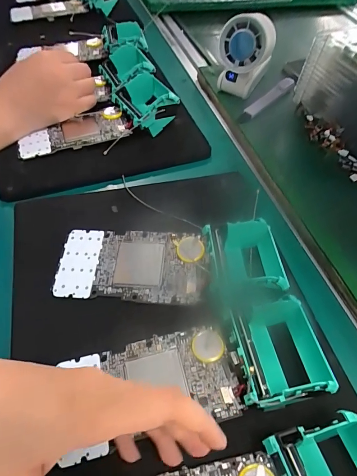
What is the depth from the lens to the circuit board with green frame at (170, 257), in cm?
27.1
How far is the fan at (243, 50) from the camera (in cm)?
42.2
